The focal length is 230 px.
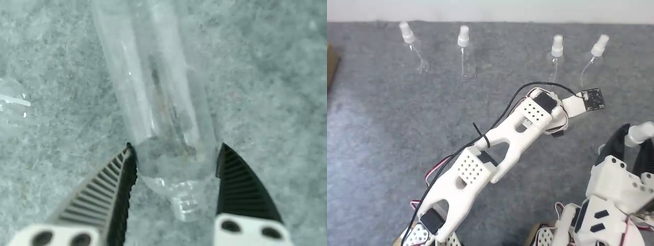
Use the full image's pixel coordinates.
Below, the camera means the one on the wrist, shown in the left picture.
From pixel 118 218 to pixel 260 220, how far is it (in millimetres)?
55

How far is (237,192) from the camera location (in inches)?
3.84

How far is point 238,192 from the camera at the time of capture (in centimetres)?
9.7

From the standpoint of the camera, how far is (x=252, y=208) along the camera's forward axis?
3.52 inches

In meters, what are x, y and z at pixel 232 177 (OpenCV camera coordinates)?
(0.034, 0.026, 0.106)

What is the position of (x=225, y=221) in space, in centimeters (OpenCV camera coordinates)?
(2.3, 3.5, 8.2)

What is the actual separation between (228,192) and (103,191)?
53 millimetres

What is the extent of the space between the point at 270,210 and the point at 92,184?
2.91 inches

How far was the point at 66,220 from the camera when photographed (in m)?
0.086

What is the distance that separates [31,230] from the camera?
79 millimetres

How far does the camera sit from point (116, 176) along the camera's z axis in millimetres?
110

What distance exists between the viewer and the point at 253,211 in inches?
3.45

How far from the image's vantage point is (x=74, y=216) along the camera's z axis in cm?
8.9

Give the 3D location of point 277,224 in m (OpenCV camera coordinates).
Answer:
(0.041, 0.036, 0.080)

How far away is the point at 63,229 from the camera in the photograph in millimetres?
80
